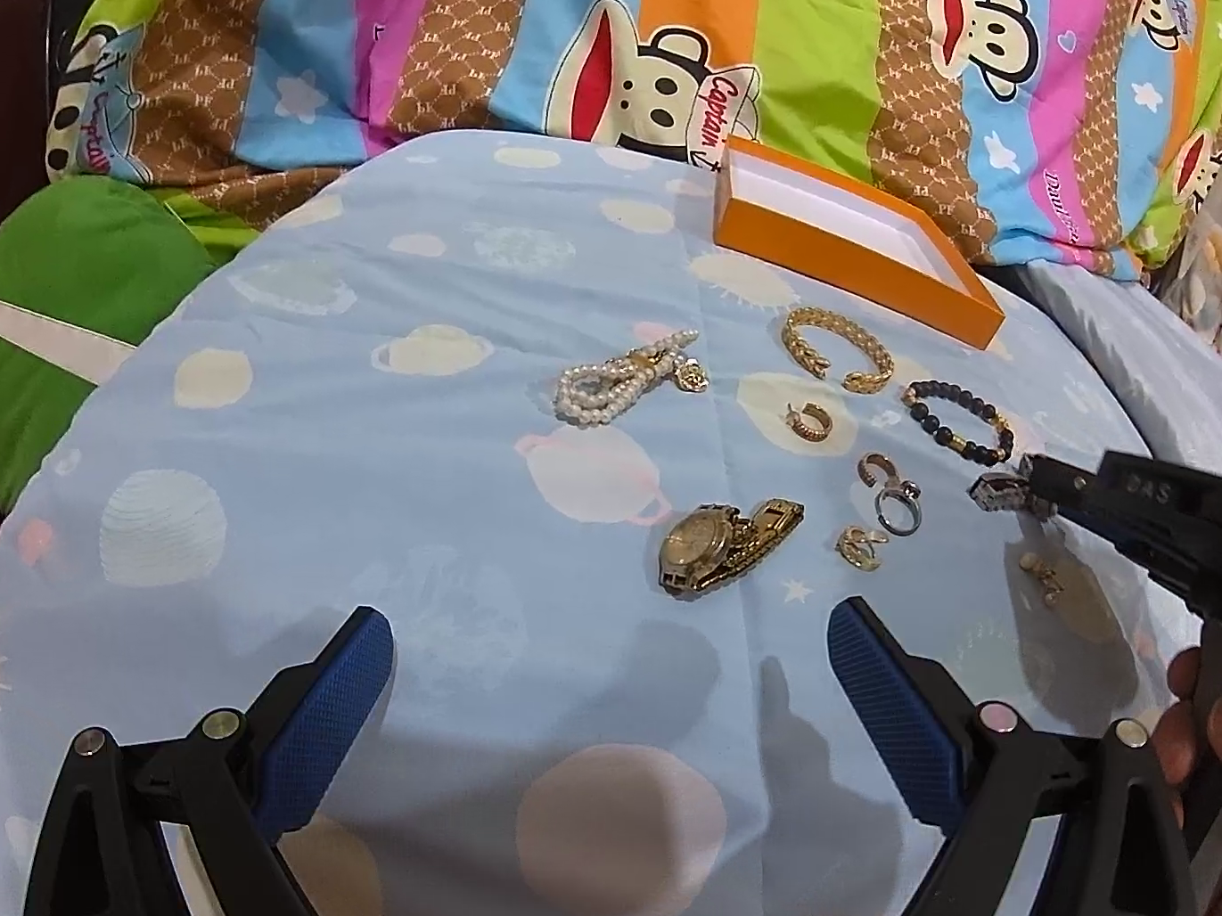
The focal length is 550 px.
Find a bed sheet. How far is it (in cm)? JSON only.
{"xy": [612, 803], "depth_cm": 10.7}
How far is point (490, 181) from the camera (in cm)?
32.6
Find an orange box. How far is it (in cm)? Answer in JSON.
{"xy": [919, 276], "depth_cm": 29.1}
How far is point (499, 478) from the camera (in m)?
0.166
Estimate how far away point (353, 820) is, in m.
0.091
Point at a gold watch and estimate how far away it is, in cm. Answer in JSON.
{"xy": [711, 545], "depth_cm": 14.7}
